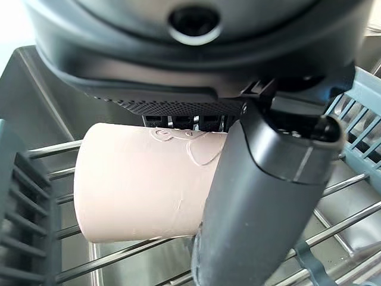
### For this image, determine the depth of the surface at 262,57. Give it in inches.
Its depth is about 1.9 in.

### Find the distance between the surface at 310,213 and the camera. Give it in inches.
It's roughly 2.5 in from the lens.

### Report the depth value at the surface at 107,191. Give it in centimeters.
The depth is 8.3 cm.

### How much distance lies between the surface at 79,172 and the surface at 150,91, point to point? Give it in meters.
0.054 m or so.

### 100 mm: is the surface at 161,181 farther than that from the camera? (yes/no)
No.

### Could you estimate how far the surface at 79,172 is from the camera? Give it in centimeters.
Its depth is about 8.3 cm.

